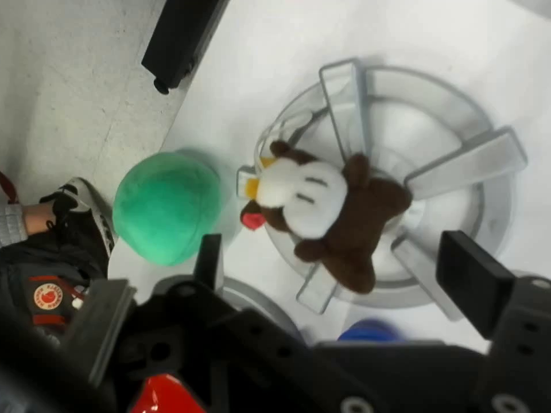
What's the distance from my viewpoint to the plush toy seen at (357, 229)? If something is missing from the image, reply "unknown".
0.198 m

